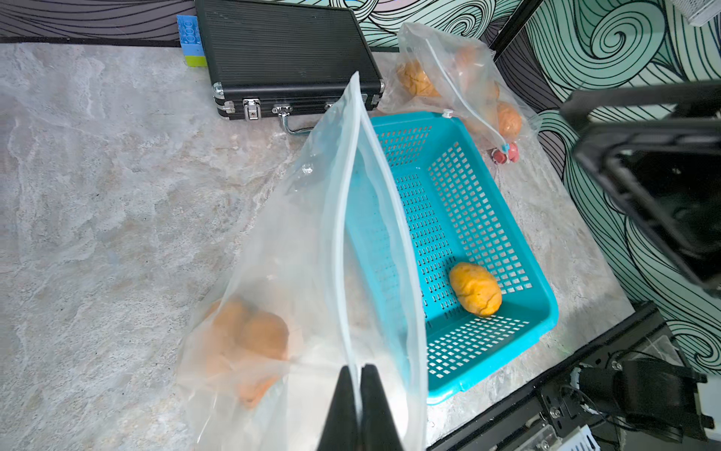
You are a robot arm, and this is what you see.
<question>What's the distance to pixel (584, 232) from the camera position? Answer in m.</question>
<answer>0.601 meters</answer>
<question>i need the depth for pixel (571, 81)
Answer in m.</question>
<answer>0.608 meters</answer>
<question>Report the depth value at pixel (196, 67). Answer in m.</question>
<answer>0.453 meters</answer>
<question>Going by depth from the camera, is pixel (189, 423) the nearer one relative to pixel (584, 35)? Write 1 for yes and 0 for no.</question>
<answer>1</answer>
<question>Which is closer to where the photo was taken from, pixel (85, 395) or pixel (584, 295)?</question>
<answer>Pixel (85, 395)</answer>
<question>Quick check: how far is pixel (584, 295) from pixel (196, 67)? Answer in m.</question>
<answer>0.871 meters</answer>
